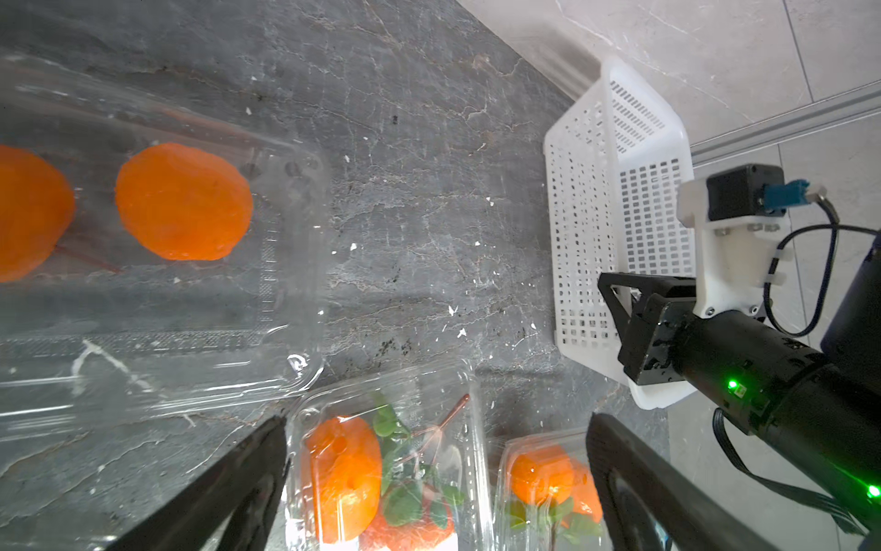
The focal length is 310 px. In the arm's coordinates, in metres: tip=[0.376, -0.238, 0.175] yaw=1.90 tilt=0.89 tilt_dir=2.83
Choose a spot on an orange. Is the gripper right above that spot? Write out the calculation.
Orange: pixel (185, 203)
Going straight down, the gripper lands at: (307, 378)
Offset right in the image ≈ -0.078 m
Offset up in the image ≈ 0.090 m
Image right, in the arm's axes = (cos(yaw), sin(yaw)) = (cos(1.90), sin(1.90)) = (-0.323, 0.946)
Image up, in the arm's axes = (-sin(yaw), cos(yaw)) = (-0.946, -0.323)
Move = offset right * image right + offset up * image up = -0.078 * (-0.323, 0.946) + 0.090 * (-0.946, -0.323) = (-0.060, -0.103) m
Goal = tip + move = (0.376, -0.238) + (-0.060, -0.103) = (0.316, -0.341) m
Distance to move = sqrt((-0.060)^2 + (-0.103)^2) = 0.119 m
Lined up (within 0.02 m)? 0.119 >= 0.02, so no
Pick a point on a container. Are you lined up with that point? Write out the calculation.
Container: pixel (133, 335)
Going straight down, the gripper lands at: (307, 378)
Offset right in the image ≈ -0.095 m
Offset up in the image ≈ 0.029 m
Image right, in the arm's axes = (cos(yaw), sin(yaw)) = (cos(1.90), sin(1.90)) = (-0.323, 0.946)
Image up, in the arm's axes = (-sin(yaw), cos(yaw)) = (-0.946, -0.323)
Move = offset right * image right + offset up * image up = -0.095 * (-0.323, 0.946) + 0.029 * (-0.946, -0.323) = (0.003, -0.099) m
Goal = tip + move = (0.376, -0.238) + (0.003, -0.099) = (0.379, -0.337) m
Distance to move = sqrt(0.003^2 + (-0.099)^2) = 0.099 m
Lined up (within 0.02 m)? 0.099 >= 0.02, so no
